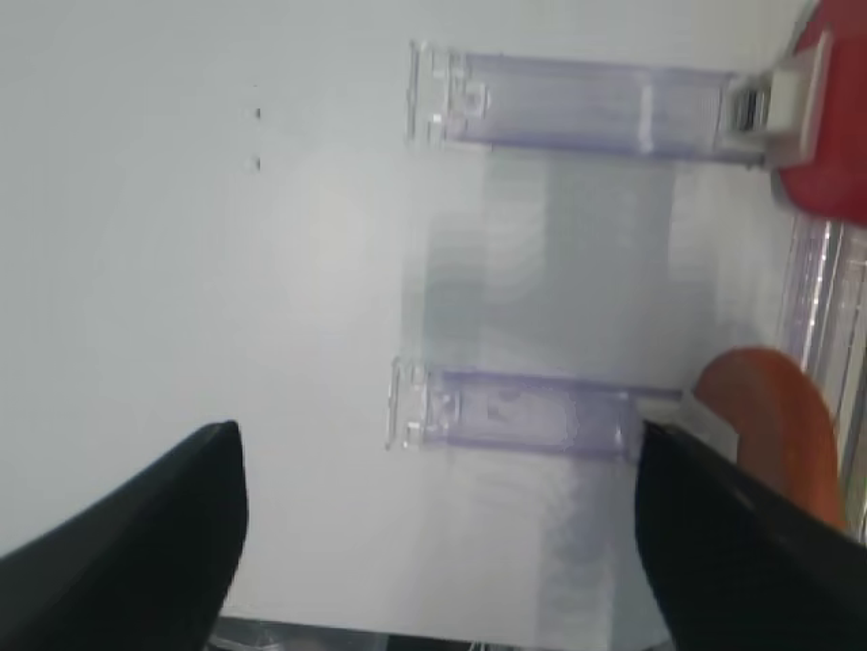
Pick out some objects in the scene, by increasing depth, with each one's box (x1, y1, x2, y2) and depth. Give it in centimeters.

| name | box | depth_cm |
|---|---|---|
| orange plastic object | [695, 349, 845, 530] | 20.6 |
| clear plastic tube | [408, 43, 763, 164] | 27.4 |
| clear plastic tube | [387, 359, 680, 458] | 29.5 |

